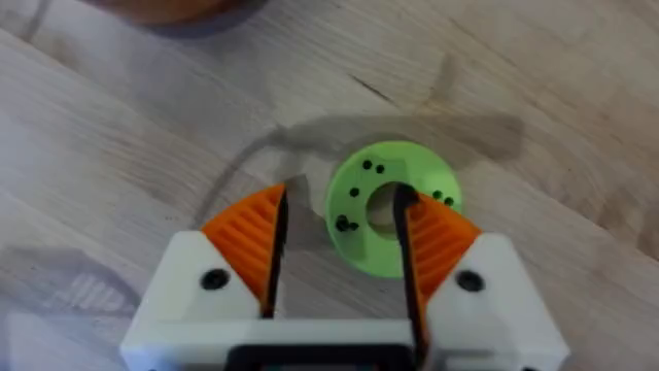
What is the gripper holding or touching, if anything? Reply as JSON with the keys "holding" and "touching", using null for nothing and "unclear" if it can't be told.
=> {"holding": null, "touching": "unclear"}
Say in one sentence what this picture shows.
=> An open gripper with orange and black fingers is over a flat green ring on a pale wooden surface.
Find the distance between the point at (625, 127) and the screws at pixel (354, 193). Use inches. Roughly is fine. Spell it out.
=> eight inches
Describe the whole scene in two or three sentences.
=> A white gripper with two orange, black-edged fingers reaches in from the bottom over a pale wood-grain surface. A light green disc with a round hole in the middle and several small black spots lies on the surface, partly covered by the right finger. Shadows fall across the wood, and part of a blurry brownish-orange object shows at the top edge.
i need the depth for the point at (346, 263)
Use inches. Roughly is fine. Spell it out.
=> ten inches
